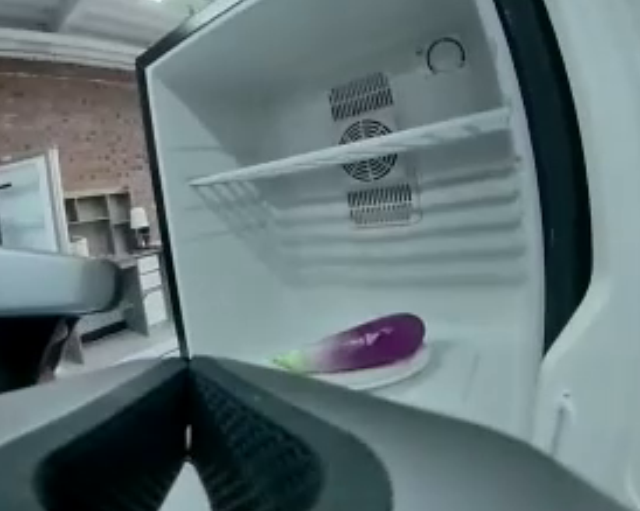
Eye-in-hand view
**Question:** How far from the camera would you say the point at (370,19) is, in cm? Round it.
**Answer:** Approximately 35cm

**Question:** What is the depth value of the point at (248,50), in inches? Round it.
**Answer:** Approximately 15in

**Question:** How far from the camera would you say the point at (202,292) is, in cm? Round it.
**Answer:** Approximately 45cm

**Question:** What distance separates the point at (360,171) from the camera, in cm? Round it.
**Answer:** Approximately 49cm

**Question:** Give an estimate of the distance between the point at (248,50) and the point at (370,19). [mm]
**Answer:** Approximately 144mm

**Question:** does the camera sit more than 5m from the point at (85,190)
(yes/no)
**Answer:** No

